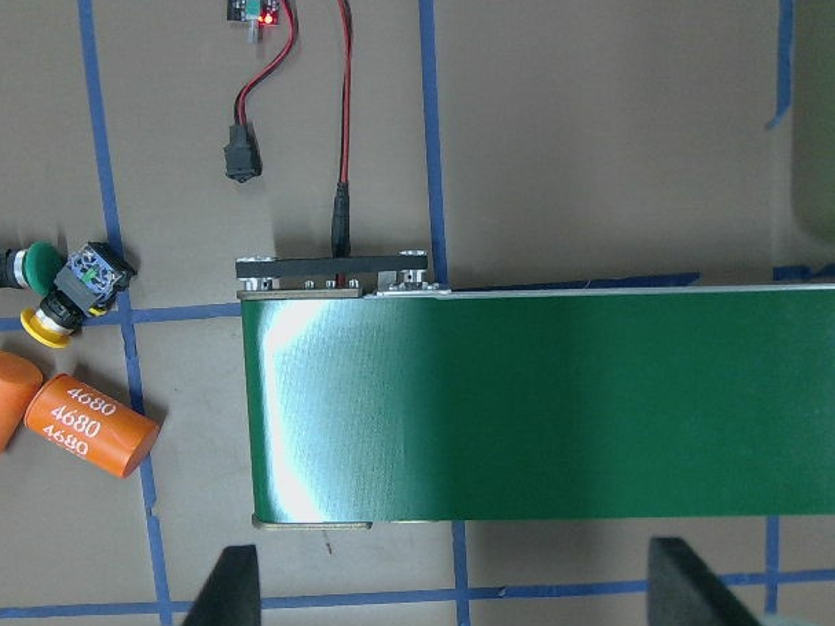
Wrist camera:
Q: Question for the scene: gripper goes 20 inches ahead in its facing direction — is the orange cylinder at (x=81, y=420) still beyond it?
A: no
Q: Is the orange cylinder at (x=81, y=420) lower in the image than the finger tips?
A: no
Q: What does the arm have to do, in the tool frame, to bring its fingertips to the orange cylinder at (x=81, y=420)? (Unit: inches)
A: left: 9.5, down: 1.7, forward: 11.5
